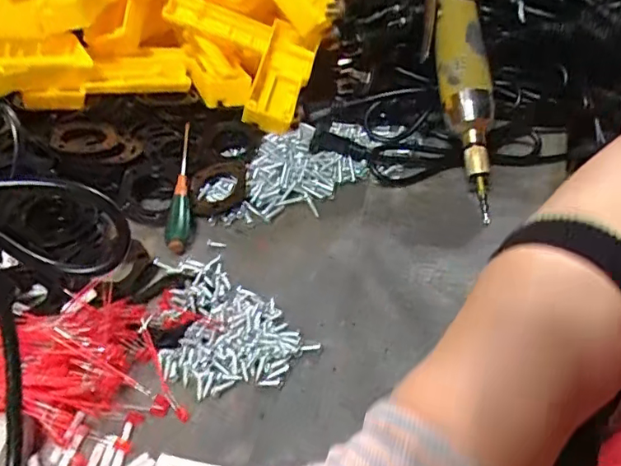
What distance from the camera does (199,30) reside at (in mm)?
483

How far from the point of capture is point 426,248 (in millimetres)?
386

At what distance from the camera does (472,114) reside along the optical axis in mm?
412

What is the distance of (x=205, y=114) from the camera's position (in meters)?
0.49

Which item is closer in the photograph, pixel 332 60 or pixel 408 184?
pixel 408 184

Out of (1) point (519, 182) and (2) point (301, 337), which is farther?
(1) point (519, 182)

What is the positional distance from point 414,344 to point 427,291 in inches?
1.83

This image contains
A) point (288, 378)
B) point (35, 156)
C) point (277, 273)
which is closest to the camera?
point (288, 378)

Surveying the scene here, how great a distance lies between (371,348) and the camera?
1.041 ft

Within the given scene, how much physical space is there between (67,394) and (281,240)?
171 mm

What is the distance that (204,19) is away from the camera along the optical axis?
0.49 meters

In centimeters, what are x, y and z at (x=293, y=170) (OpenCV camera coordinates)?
(-1.4, -5.1, 43.7)

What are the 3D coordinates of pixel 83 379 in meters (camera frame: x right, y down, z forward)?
(-0.117, 0.076, 0.276)

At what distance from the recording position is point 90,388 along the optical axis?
275mm

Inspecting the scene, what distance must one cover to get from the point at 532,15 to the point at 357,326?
1.060ft

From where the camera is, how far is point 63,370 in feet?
0.91

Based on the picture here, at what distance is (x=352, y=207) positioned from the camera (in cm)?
41.8

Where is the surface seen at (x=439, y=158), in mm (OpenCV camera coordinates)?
(111, -64, 460)

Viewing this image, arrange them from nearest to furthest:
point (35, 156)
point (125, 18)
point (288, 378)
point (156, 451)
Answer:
point (156, 451) < point (288, 378) < point (35, 156) < point (125, 18)

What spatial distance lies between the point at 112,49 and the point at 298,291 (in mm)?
295

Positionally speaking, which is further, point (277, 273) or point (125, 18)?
point (125, 18)

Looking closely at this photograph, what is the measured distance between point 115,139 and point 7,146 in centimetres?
8.1
